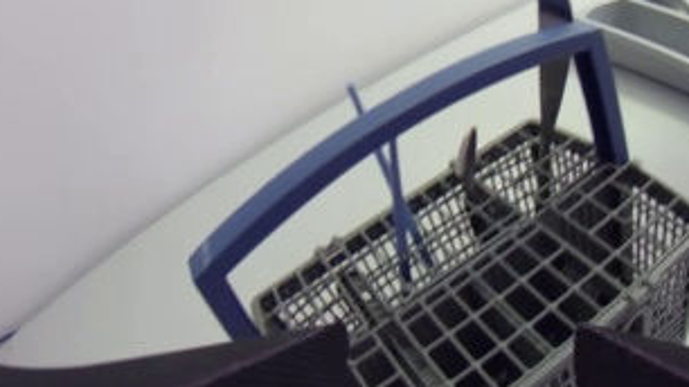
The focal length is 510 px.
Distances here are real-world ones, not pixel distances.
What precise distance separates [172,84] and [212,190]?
152mm

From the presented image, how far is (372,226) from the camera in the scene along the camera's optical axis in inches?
11.91

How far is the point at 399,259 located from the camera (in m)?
0.27

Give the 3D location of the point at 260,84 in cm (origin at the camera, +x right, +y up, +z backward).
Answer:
(-11.9, 14.7, -68.3)

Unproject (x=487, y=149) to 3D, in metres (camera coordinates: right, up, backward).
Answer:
(0.088, 0.028, -0.306)

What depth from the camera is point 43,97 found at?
1.871 feet

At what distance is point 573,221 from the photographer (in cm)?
24.0

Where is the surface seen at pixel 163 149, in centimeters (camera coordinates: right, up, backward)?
(-25.1, 5.9, -66.9)

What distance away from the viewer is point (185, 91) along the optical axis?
0.65m

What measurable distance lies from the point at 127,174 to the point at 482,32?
555 mm

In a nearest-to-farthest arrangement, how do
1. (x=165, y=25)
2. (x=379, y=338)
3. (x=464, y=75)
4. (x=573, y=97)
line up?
(x=464, y=75)
(x=379, y=338)
(x=573, y=97)
(x=165, y=25)

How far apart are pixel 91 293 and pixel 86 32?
0.33 metres

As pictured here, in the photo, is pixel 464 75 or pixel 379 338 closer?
pixel 464 75

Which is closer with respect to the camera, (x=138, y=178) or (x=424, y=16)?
(x=138, y=178)

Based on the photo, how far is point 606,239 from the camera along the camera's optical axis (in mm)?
235

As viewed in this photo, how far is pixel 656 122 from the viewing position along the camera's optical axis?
1.425 ft

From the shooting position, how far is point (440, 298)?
9.44 inches

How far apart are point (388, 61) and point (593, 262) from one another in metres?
0.56

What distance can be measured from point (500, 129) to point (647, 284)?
1.153 ft

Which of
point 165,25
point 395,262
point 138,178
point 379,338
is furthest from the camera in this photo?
point 138,178

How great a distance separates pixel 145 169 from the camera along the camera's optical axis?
670 millimetres

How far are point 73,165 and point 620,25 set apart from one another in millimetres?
740

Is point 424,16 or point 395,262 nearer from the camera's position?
point 395,262
